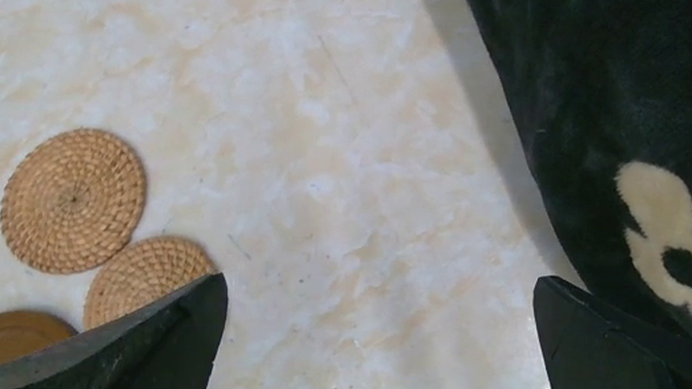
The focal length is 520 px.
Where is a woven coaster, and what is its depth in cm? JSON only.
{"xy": [71, 209], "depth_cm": 36.8}
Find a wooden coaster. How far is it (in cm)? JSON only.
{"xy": [9, 336], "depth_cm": 34.3}
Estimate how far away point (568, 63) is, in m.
0.236
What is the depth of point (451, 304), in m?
0.334
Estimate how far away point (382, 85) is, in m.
0.376
